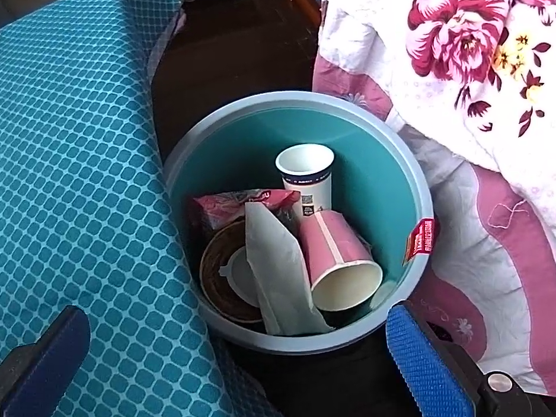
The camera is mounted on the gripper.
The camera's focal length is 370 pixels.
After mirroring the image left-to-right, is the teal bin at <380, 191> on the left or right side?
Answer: Left
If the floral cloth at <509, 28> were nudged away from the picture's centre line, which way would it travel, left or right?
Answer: Right
